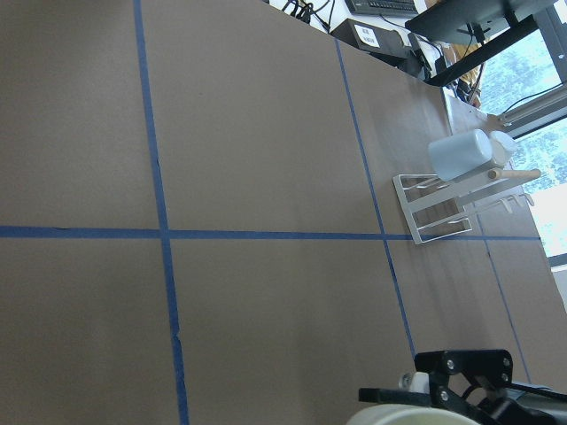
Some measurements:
<question>the depth at the point at [301, 98]? A rough figure will do. Answer in a sentence.</question>
<answer>I'd say 0.66 m.</answer>
<question>How far away does the point at [449, 169] sit from the point where this was shot? A rough figure will do. Tell me briefly.</question>
<answer>Somewhere near 0.70 m.</answer>
<question>Find the distance between the point at [206, 349] and the camera. A rough figure will do. Answer in a sentence.</question>
<answer>I'd estimate 0.42 m.</answer>
